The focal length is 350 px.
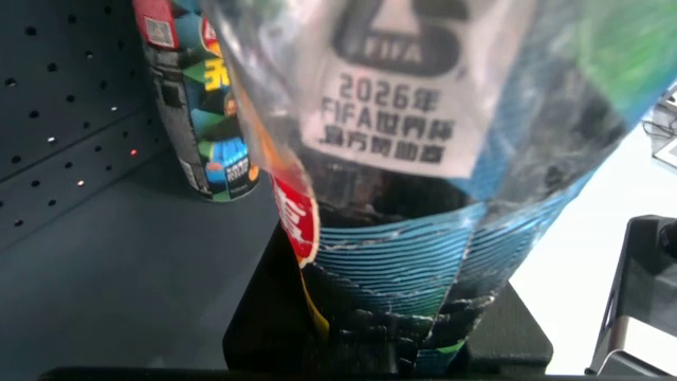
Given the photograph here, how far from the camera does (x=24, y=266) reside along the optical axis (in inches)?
8.17

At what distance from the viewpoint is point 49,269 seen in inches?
8.47
